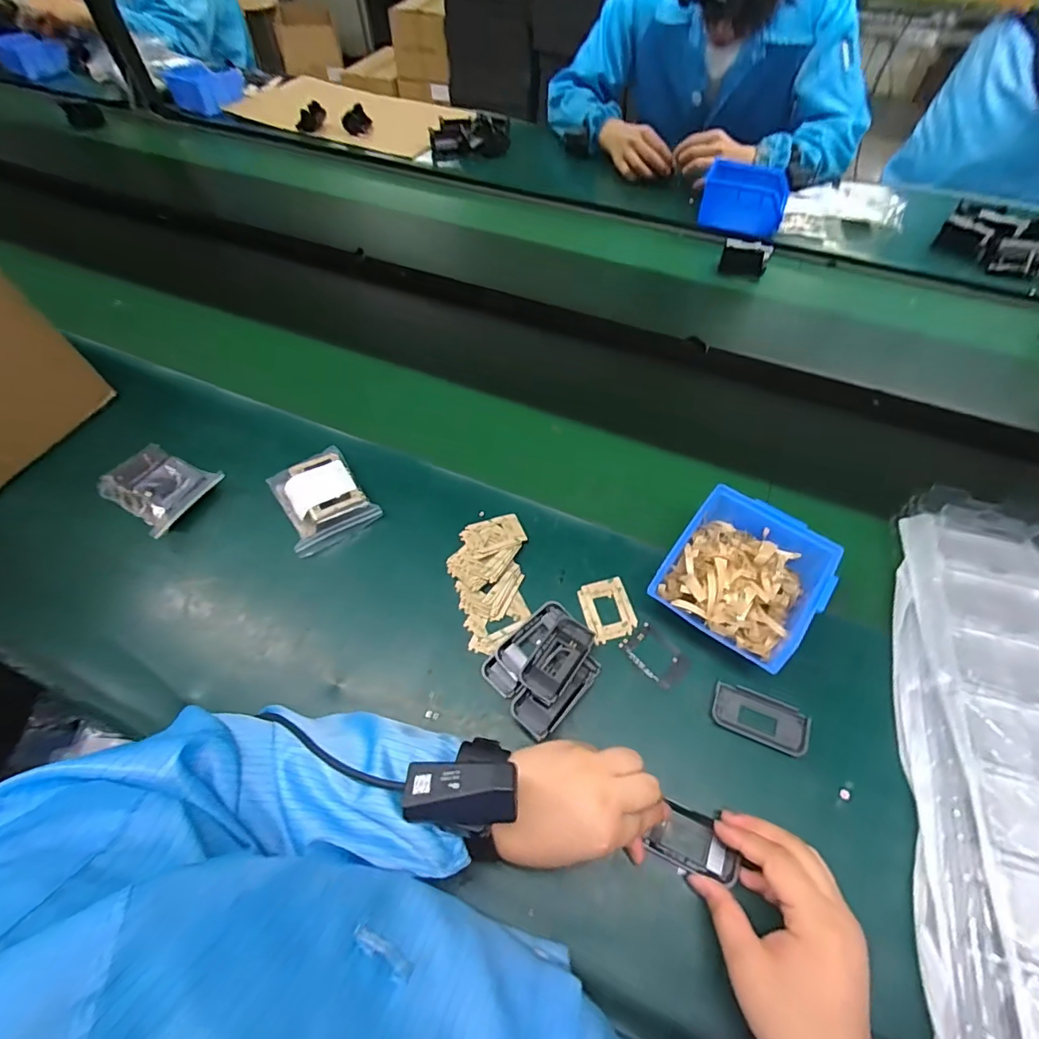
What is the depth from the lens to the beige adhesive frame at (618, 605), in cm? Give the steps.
Edge pixels: (599, 580), (617, 640)
True size across the line of sight: about 6.0 cm
Apparent size = sqrt((617 - 599)^2 + (640 - 580)^2) = 63 px
Focal length: about 500 px
Depth = focal length * true size / apparent size = 500 * 6.0 / 63 = 47.6 cm
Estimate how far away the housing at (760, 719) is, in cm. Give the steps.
Edge pixels: (712, 699), (808, 739)
True size across the line of sight: about 8.8 cm
Apparent size = sqrt((808 - 712)^2 + (739 - 699)^2) = 104 px
Depth = focal length * true size / apparent size = 500 * 8.8 / 104 = 42.3 cm
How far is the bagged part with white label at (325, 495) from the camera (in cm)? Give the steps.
Edge pixels: (295, 553), (380, 507)
True size across the line of sight: about 10.2 cm
Apparent size = sqrt((380 - 295)^2 + (553 - 507)^2) = 97 px
Depth = focal length * true size / apparent size = 500 * 10.2 / 97 = 52.6 cm
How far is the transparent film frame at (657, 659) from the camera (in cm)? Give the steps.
Edge pixels: (632, 632), (678, 681)
True size across the line of sight: about 6.1 cm
Apparent size = sqrt((678 - 632)^2 + (681 - 632)^2) = 67 px
Depth = focal length * true size / apparent size = 500 * 6.1 / 67 = 45.5 cm
